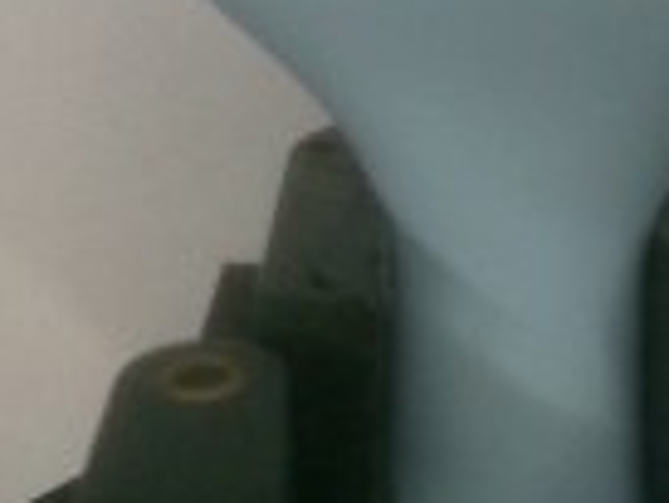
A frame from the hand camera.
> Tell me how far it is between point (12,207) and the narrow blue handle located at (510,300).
14.0 centimeters.
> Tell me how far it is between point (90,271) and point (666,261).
13.3 centimeters.
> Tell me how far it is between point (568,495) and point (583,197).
2.2 centimeters.
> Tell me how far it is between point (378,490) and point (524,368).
1.5 centimeters.
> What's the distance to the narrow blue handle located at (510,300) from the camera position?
8.2 centimeters.
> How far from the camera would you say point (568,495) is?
8.1 centimeters.
